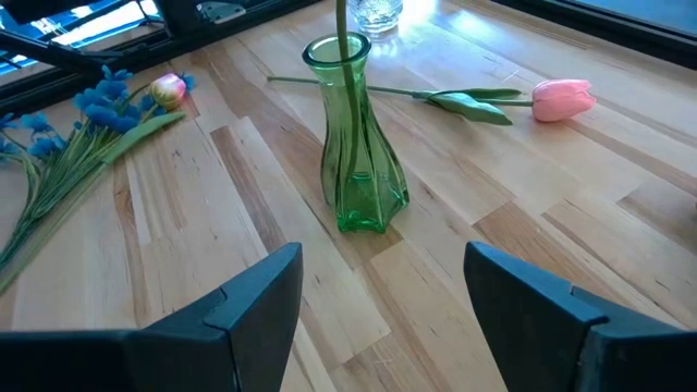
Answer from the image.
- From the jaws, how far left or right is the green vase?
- left 0.012 m
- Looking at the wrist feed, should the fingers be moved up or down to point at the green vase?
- up
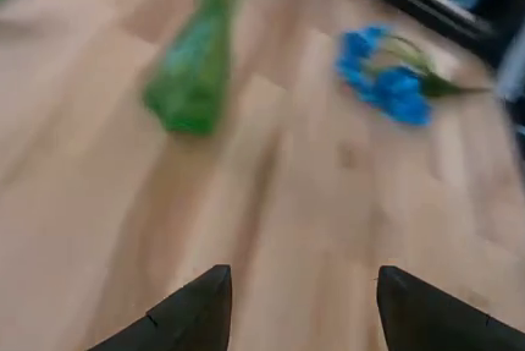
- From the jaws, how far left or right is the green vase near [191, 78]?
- left 0.068 m
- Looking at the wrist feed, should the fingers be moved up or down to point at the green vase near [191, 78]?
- up
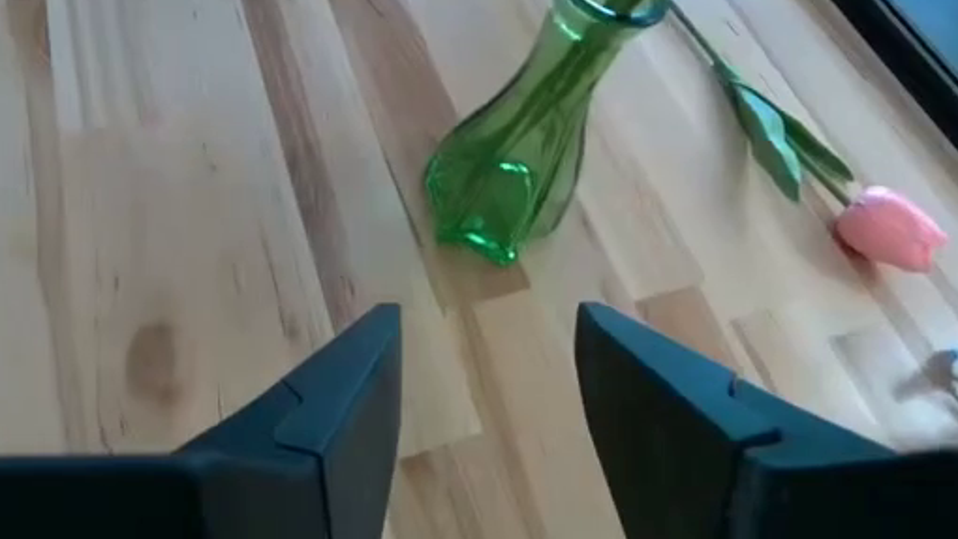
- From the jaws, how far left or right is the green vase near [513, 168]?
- right 0.017 m
